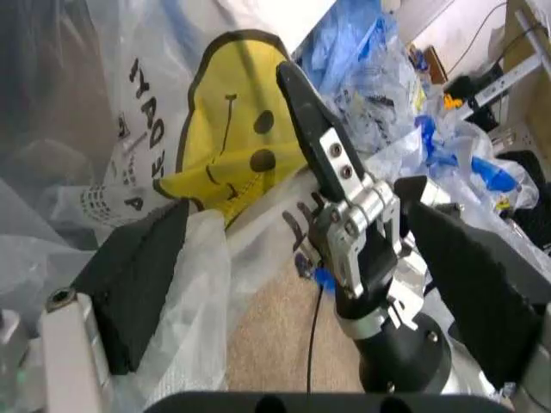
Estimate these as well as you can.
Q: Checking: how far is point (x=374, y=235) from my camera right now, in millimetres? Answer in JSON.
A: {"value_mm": 190}
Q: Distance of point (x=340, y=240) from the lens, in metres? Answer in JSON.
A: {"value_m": 0.168}
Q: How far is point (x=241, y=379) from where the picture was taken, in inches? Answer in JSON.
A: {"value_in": 18.7}
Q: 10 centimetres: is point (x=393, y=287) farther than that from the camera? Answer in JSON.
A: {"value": true}
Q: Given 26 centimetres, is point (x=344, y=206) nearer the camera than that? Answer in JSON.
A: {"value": true}
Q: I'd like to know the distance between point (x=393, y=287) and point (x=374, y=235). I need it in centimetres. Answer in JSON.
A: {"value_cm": 4.4}
